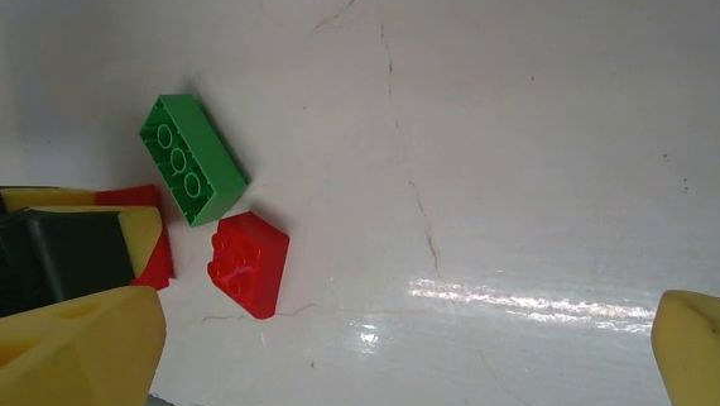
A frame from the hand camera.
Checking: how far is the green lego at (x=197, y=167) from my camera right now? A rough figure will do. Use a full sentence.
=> From where the picture was taken, the green lego at (x=197, y=167) is about 0.25 m away.
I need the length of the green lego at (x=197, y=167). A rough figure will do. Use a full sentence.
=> The length of the green lego at (x=197, y=167) is about 0.07 m.
